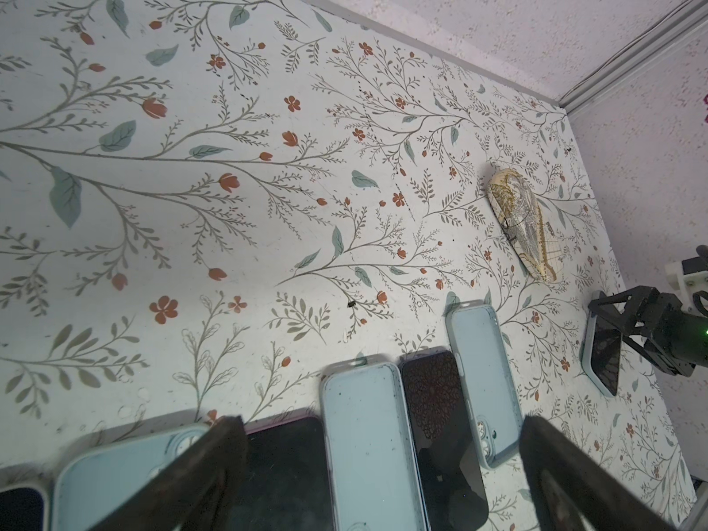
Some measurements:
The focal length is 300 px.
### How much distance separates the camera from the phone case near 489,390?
12.5 inches.

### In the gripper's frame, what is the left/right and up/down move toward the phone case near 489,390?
4.3 inches to the right, then 6.7 inches down.

